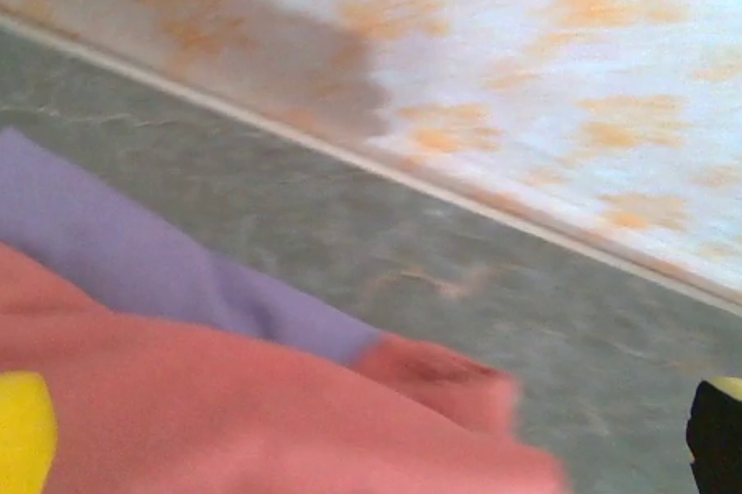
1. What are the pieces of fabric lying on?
A grey marbled surface
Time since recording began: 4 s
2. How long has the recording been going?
4 s
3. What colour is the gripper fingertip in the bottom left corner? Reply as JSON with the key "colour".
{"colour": "yellow"}
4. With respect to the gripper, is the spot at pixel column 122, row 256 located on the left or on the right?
My answer: left.
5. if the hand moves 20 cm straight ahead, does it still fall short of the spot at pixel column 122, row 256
no
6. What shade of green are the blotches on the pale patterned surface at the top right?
They're orange, not green.
